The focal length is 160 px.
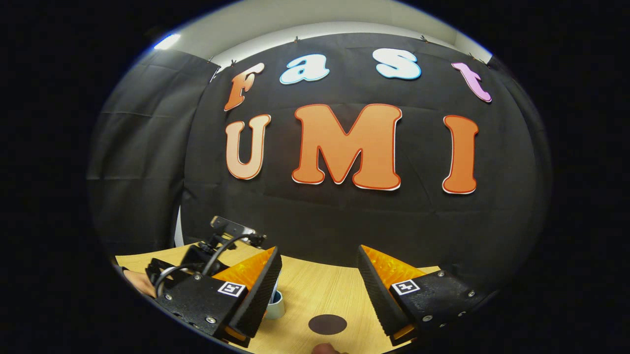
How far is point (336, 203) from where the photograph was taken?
1.704ft

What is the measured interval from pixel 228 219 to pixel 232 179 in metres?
0.260

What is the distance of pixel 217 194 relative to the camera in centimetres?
76.6

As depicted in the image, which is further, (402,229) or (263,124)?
(263,124)

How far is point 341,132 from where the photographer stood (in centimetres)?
48.6

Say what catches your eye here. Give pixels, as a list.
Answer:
- cup (276, 305)

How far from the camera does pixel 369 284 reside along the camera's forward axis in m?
0.091

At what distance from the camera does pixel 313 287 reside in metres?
0.424

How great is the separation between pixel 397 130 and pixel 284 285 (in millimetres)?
693

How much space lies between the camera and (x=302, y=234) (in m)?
0.584

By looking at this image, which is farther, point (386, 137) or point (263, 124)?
point (263, 124)

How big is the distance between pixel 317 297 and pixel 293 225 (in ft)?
1.080

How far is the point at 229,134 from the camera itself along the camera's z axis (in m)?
0.702

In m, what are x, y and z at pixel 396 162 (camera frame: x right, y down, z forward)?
(0.243, -0.065, 0.431)

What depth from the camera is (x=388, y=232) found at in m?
0.465

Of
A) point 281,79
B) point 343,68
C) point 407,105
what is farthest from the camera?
point 281,79

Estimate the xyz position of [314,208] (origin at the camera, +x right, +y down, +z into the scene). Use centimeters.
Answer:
(-0.8, 10.8, 55.2)

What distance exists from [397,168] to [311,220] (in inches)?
14.11
